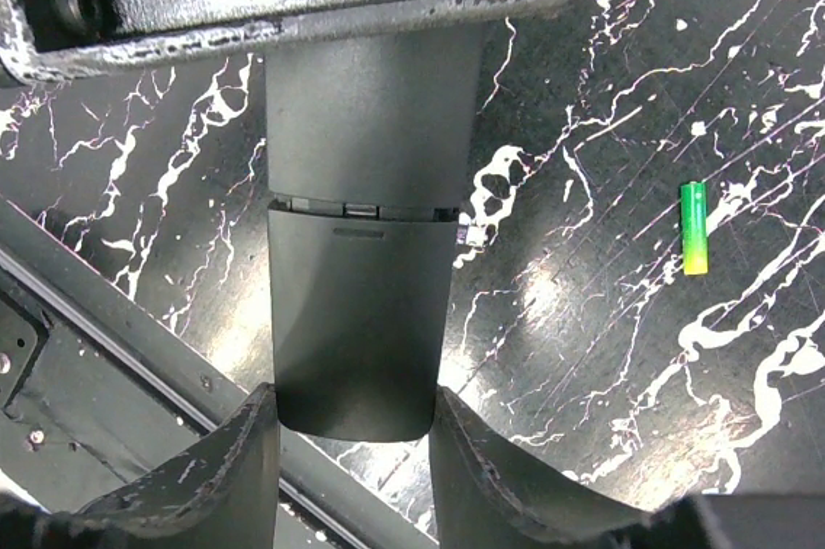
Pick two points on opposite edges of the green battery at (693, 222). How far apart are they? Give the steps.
True size ≈ 4.3 cm
Edge pixels: (693, 182), (695, 273)
Size in the image = √((695 − 693)² + (273 − 182)²) = 91 px
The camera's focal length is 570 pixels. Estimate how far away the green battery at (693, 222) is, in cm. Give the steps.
Distance = focal length × true size / size in the image = 570 × 4.3 / 91 = 26.9 cm
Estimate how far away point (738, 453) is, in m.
0.29
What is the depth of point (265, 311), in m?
0.34
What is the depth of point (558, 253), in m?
0.29
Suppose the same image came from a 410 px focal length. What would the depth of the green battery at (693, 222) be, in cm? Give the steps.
Distance = focal length × true size / size in the image = 410 × 4.3 / 91 = 19.4 cm
